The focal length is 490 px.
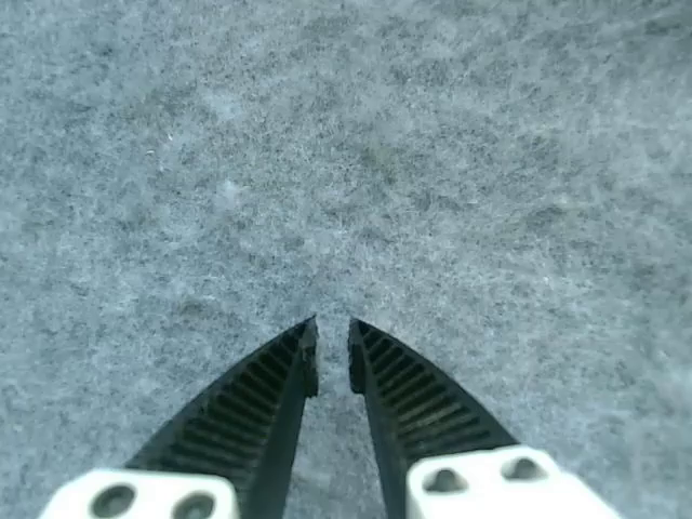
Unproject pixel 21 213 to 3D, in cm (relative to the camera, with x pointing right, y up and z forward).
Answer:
(-9.7, 1.4, 14.7)

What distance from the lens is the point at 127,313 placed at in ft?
0.459

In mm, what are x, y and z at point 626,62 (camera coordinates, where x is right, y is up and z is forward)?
(74, 52, 129)

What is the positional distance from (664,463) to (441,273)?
0.073 m

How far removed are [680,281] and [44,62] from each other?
0.192m

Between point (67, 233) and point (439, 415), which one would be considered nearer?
point (439, 415)

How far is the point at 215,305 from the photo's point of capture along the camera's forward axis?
13.8 centimetres

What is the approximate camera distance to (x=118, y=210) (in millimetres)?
143

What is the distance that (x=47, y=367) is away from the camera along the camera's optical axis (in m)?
0.142

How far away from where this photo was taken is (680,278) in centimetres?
12.7

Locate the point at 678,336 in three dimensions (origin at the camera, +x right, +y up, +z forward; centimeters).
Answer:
(8.5, -2.0, 12.5)

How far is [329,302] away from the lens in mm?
135

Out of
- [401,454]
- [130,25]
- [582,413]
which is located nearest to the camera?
[401,454]

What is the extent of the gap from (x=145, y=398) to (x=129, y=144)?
0.241 ft

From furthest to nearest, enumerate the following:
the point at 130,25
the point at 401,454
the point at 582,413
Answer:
the point at 130,25
the point at 582,413
the point at 401,454

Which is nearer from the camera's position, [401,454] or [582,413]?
[401,454]

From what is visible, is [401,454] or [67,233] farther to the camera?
[67,233]

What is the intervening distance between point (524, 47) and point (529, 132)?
23 millimetres

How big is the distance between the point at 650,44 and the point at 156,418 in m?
0.167

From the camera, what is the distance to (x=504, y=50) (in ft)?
0.435

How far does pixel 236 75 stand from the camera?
0.142 m

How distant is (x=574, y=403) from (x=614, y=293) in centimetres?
3.0

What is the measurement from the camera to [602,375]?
126 mm
